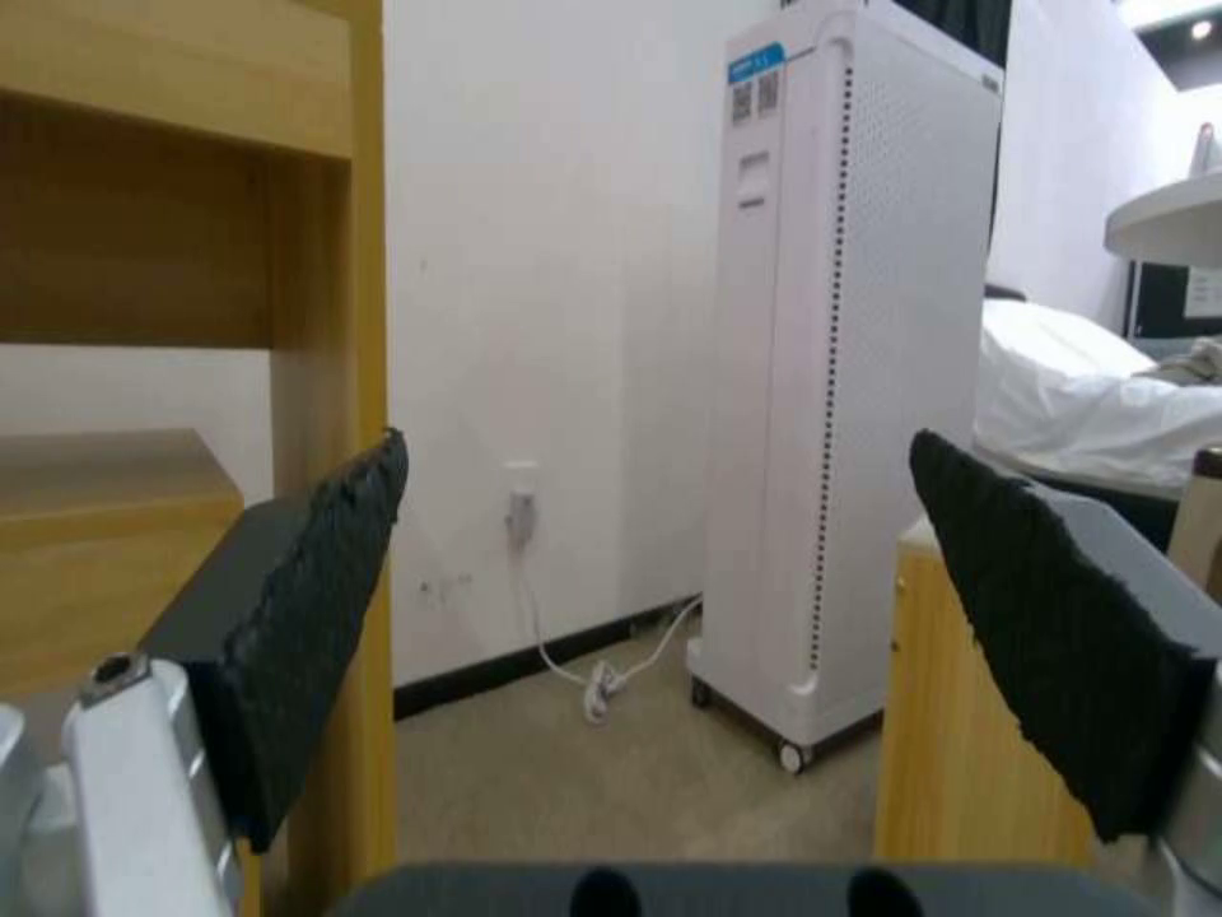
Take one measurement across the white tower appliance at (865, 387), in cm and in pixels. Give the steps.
True span ≈ 58.0 cm
Edges: (710, 378), (972, 394)
Span in pixels = √((972 − 710)² + (394 − 378)²) = 262 px
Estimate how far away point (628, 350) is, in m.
1.61
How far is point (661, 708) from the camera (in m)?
1.37
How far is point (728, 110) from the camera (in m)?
1.23
